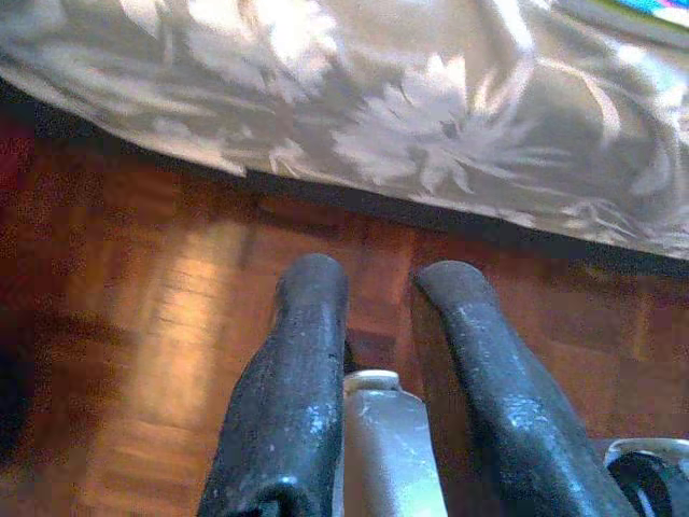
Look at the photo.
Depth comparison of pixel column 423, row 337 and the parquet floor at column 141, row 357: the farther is the parquet floor at column 141, row 357.
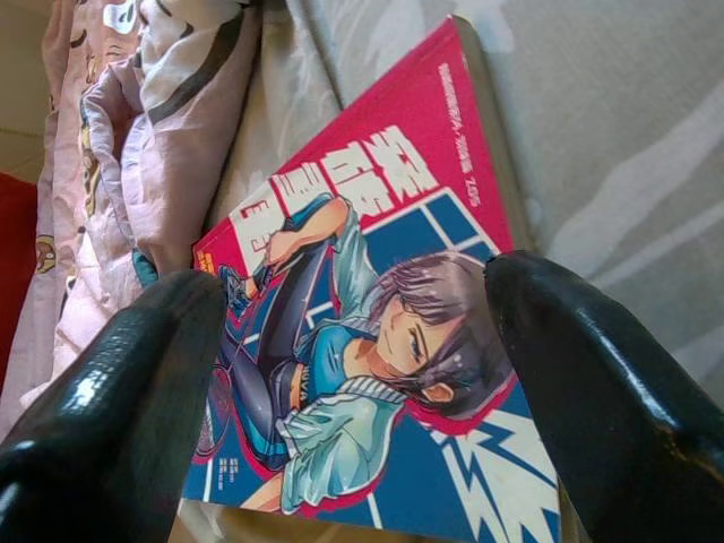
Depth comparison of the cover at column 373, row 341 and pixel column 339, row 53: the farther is pixel column 339, row 53.
